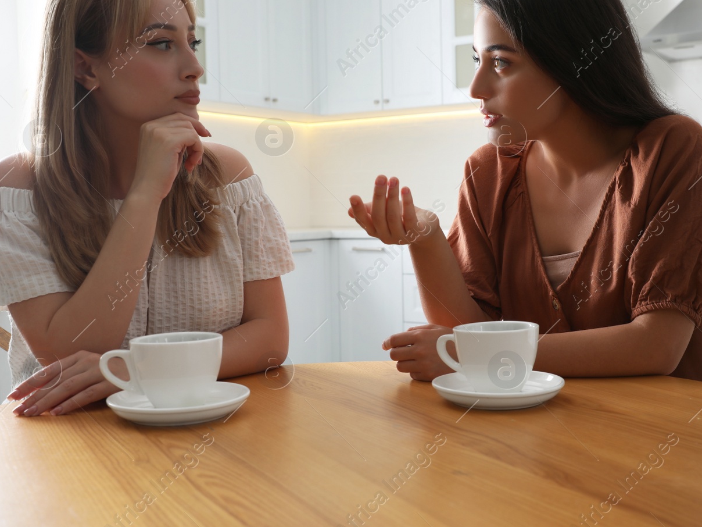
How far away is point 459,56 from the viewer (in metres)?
3.79

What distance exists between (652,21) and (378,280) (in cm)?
188

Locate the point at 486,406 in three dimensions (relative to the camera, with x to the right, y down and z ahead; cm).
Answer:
(15, 15, 79)

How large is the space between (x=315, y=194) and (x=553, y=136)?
338cm

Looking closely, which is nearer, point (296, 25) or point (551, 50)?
point (551, 50)

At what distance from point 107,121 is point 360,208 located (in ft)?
1.95

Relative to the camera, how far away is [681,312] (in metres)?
1.04

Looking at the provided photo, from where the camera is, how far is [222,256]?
4.21 ft

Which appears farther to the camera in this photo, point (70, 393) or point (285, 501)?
point (70, 393)

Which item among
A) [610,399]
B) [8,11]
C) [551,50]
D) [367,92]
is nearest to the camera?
[610,399]

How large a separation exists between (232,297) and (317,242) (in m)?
2.59

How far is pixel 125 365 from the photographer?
950 millimetres

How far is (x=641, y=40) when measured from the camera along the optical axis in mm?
3289

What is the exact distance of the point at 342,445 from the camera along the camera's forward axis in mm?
679

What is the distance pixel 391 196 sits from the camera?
1045mm

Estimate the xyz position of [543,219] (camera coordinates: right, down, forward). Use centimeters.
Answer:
(37, -8, 138)

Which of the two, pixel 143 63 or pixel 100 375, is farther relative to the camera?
pixel 143 63

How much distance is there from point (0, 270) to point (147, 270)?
0.73 feet

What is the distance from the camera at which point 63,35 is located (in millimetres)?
1283

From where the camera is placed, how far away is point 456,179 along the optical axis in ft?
13.7

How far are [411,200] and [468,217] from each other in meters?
0.44

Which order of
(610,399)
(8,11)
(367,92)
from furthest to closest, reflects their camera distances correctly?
(367,92) → (8,11) → (610,399)

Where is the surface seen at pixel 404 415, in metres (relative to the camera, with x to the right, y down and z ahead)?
(0.06, 0.16, 0.78)
